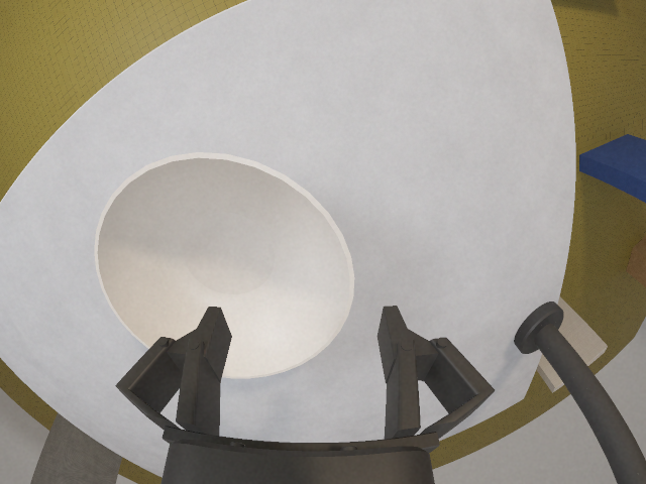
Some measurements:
Measured point to point, the point at (138, 218) and the bowl seen at (225, 259) are 8 cm apart.
The point at (294, 395) is farther from the camera than the point at (202, 276) by 10 cm.
The point at (294, 395) and the point at (273, 146) sit about 29 cm from each other.
The z-distance from the camera to the bowl seen at (225, 259) is 22 cm.
Taking depth into account, the point at (391, 156) and the point at (202, 276) are 18 cm apart.
Between the point at (344, 180) and the point at (382, 36), the distance is 11 cm.
